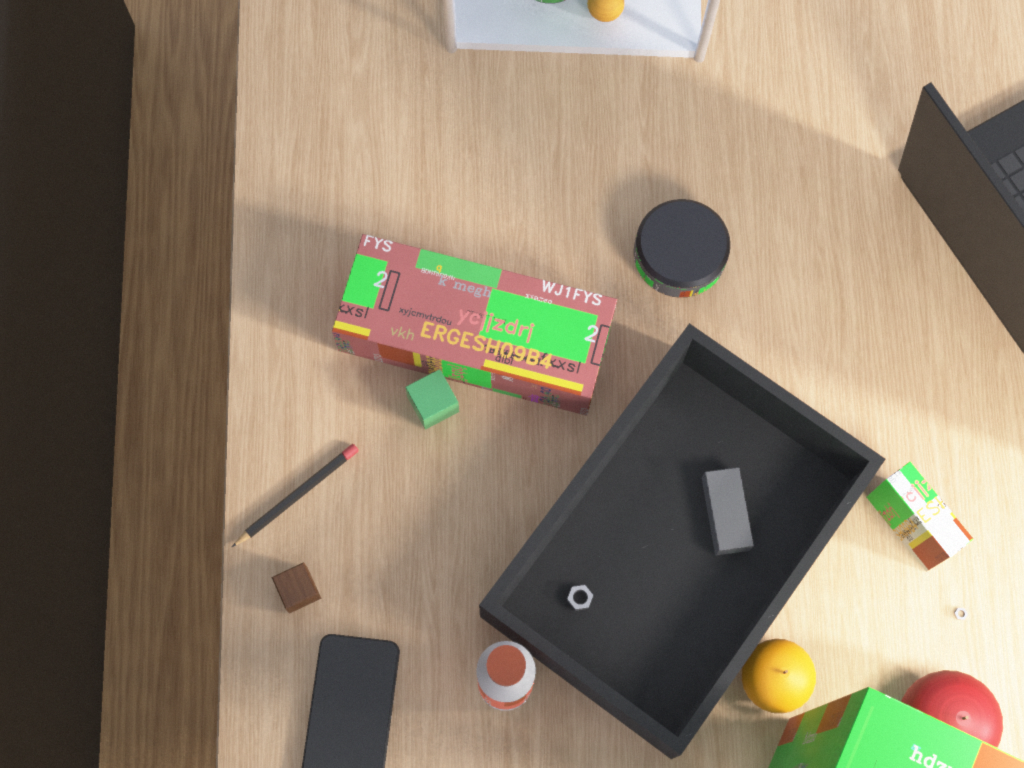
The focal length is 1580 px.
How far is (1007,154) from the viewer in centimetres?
146.8

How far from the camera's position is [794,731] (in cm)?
127.5

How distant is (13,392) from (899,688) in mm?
921

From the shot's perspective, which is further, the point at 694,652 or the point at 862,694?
the point at 694,652

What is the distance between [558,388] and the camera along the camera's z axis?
1.351 meters

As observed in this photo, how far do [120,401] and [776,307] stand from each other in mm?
993

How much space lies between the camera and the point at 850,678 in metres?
1.347

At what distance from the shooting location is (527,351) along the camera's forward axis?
136.0 cm

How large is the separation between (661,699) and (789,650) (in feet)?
0.387

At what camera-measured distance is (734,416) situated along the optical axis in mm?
1406

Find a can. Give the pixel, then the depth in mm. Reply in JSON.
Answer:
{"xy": [681, 248], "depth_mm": 1415}

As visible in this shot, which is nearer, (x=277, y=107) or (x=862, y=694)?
(x=862, y=694)

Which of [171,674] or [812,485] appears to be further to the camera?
[171,674]

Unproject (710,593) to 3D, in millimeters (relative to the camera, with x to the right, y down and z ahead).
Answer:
(171, 180, 1362)

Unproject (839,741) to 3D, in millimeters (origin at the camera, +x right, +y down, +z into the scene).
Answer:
(220, 240, 1064)

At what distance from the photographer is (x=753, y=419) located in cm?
140.5

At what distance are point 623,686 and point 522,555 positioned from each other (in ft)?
0.492

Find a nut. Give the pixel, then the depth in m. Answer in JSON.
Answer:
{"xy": [585, 591], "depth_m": 1.351}

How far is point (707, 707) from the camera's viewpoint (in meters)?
1.265
